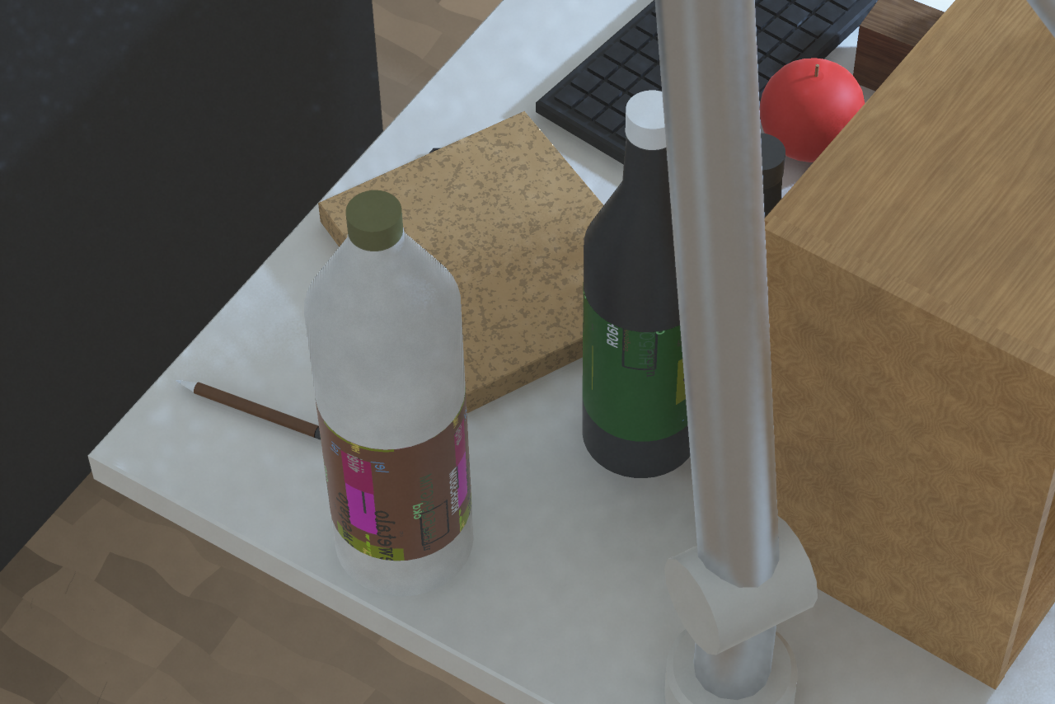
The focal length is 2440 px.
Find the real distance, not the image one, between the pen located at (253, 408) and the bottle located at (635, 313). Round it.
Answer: 0.3 m.
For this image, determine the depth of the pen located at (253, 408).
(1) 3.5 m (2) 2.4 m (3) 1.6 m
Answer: 3
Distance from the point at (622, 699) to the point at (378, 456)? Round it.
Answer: 0.2 m.
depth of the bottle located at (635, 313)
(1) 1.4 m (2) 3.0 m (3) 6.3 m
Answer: 1
